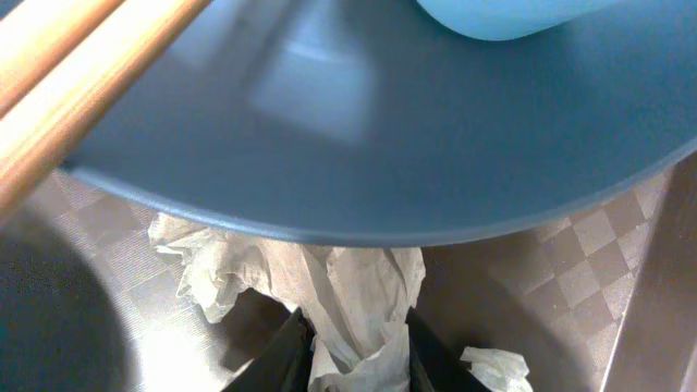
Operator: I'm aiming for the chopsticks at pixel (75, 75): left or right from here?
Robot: left
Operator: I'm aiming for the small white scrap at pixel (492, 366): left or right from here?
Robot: right
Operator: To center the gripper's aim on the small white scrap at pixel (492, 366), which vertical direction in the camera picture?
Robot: down
